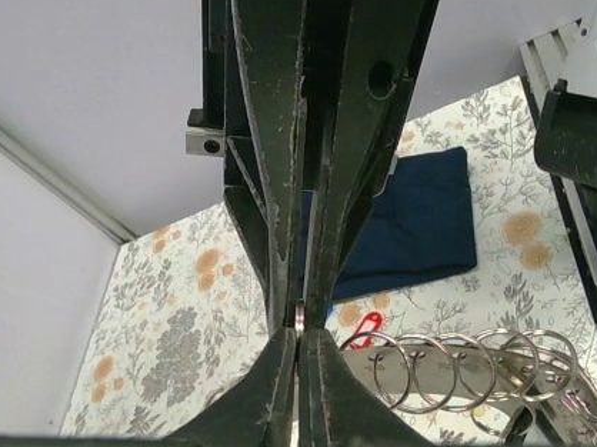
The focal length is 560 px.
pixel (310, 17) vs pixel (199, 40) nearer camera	Pixel (310, 17).
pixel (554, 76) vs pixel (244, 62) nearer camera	Pixel (244, 62).
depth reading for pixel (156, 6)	72.6 cm.
